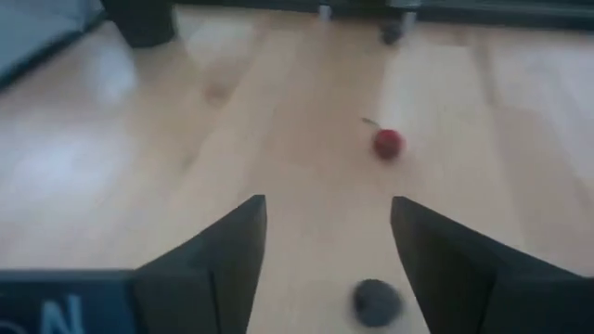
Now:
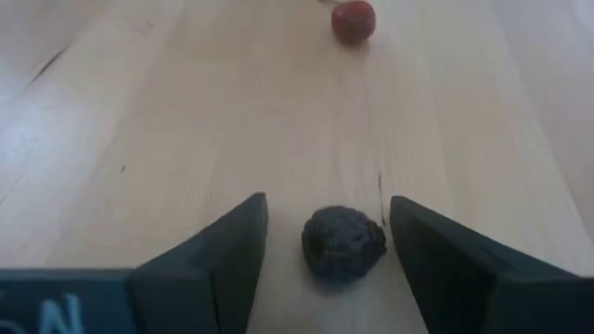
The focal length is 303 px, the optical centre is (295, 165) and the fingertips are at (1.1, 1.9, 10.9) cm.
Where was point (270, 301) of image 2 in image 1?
out of view
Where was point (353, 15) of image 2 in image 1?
[387, 141]
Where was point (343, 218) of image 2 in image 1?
[379, 290]
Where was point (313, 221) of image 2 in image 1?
[360, 289]
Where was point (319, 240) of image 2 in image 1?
[362, 299]
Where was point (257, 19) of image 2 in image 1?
[321, 138]
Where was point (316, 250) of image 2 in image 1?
[360, 305]
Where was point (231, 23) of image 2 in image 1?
[303, 139]
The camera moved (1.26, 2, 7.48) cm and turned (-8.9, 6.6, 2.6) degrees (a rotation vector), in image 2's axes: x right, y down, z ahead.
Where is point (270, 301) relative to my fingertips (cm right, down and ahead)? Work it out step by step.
Same point in image 1: out of view, so can't triangulate
Estimated depth ≈ 9.1 cm
Right of the camera = (x - centre x) · depth / focal length = (270 - 295) · 9.1 / 303 = -0.8 cm
Down from the camera = (y - centre y) · depth / focal length = (301 - 165) · 9.1 / 303 = 4.1 cm
From the fingertips = (right, down, depth) - fingertips = (-0.8, 4.1, 9.1) - (1.1, 1.9, 10.9) = (-1.9, 2.2, -1.8) cm
If I closed now, would that point be between the fingertips? maybe
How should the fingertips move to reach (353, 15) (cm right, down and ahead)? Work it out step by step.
Same point in image 1: (387, 141)
Lens distortion: small
With the camera's turn undone = (387, 141) rotated by (8.9, -6.6, -2.6) degrees = (350, 91)
Shift in y = 91 - 15 = 76 px
Pixels from centre = 91 - 165 = -74 px
Depth = (focal length · move down - pixels from centre · move ahead) / shift = (303 · 2 - (-74) · 7.48) / 76 = (606 - (-553.52)) / 76 = 1159.52 / 76 = 15.3 cm
Right of the camera = (x - centre x) · depth / focal length = (353 - 295) · 15.3 / 303 = 2.9 cm
Down from the camera = (y - centre y) · depth / focal length = (15 - 165) · 15.3 / 303 = -7.6 cm
From the fingertips = (right, down, depth) - fingertips = (2.9, -7.6, 15.3) - (1.1, 1.9, 10.9) = (1.8, -9.5, 4.4) cm
If I closed now, would that point be between the fingertips? no
